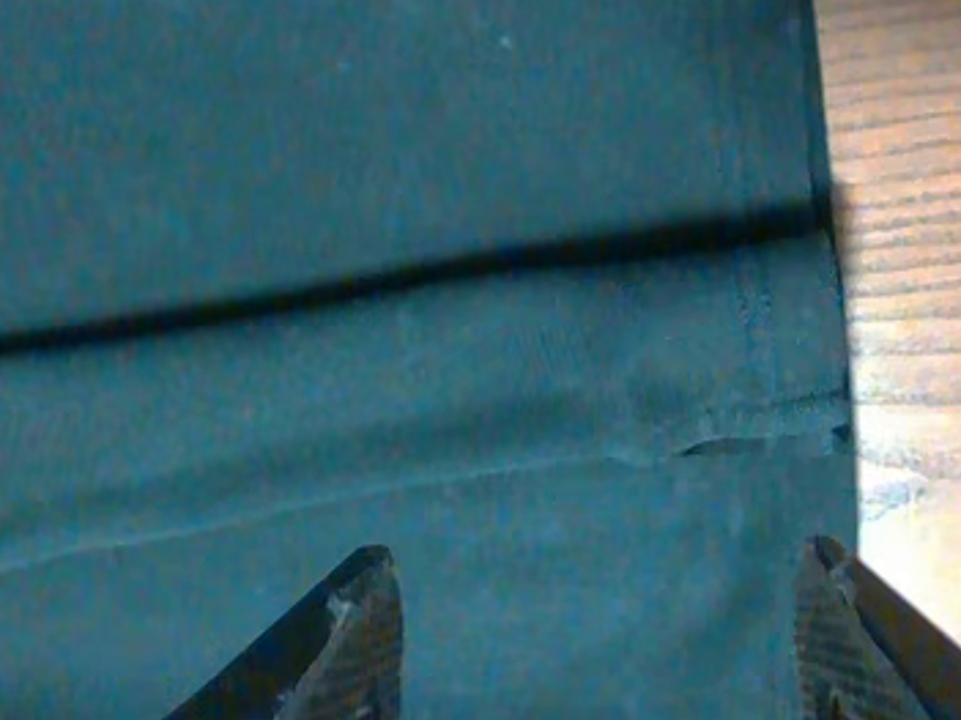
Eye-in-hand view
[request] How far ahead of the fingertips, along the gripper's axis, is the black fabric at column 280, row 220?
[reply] about 12.9 cm
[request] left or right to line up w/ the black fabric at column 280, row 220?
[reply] left
